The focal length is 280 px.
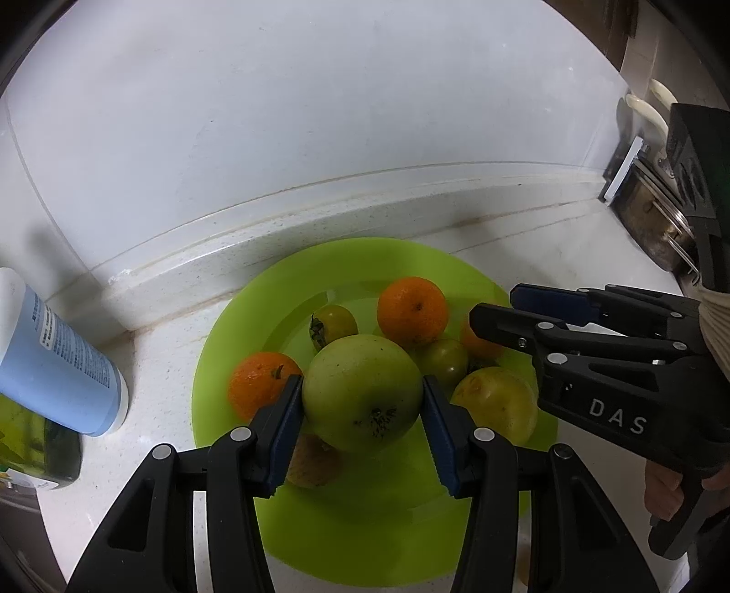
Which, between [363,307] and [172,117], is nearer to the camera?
[172,117]

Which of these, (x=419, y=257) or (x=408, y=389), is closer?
(x=408, y=389)

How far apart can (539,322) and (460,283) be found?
0.097 meters

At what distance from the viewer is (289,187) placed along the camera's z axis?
16.9 cm

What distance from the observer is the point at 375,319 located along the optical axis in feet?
0.610

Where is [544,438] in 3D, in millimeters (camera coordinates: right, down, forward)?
(111, 78, 131)

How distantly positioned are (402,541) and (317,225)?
0.203 m

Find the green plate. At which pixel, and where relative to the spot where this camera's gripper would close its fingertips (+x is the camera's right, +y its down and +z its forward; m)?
(365, 548), offset (0.002, 0.084, -0.028)

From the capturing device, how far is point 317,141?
149mm

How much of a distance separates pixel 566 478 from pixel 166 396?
211 mm

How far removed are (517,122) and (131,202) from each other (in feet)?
1.034

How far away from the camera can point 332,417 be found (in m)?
0.090

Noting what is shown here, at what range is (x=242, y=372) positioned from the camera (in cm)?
12.3

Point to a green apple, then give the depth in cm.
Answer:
(363, 392), 9.1 cm

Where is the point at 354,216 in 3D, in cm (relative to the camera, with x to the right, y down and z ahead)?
(-0.5, -6.8, 19.7)

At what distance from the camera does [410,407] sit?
0.097 meters

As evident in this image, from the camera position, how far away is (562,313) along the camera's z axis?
0.130 metres

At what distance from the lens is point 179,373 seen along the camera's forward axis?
160 millimetres

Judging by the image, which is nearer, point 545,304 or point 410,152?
point 545,304
